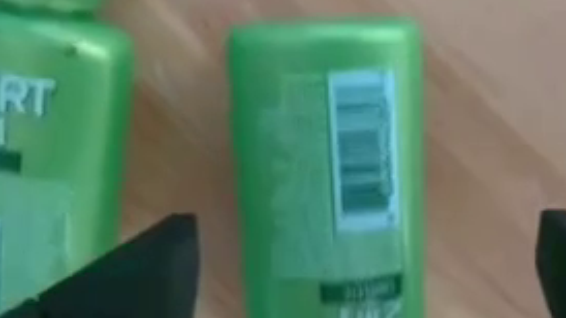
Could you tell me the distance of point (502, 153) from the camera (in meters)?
0.145

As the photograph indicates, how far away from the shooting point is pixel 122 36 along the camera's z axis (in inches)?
5.47

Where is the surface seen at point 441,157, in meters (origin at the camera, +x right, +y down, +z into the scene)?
(0.035, 0.000, 0.147)

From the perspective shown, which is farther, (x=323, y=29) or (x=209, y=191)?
(x=209, y=191)

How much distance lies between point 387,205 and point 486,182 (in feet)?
0.117

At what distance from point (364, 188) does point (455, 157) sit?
1.39 inches

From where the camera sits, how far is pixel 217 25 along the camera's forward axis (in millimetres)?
148

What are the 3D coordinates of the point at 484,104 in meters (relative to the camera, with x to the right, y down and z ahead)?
(0.043, -0.012, 0.142)

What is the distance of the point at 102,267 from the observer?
0.086m

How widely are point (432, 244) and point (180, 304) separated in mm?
73

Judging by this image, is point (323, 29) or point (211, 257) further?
point (211, 257)

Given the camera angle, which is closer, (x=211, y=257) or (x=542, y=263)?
(x=542, y=263)

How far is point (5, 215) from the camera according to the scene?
136 millimetres

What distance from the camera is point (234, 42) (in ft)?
0.402

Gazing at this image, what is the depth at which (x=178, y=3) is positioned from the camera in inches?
5.81

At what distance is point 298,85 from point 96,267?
0.159ft

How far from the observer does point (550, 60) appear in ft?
0.452

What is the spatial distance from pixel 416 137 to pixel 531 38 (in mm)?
37

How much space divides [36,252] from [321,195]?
6.0 cm

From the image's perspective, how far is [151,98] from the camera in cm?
15.4

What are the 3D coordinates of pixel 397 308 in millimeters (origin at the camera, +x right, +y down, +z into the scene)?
(22, 28, 128)
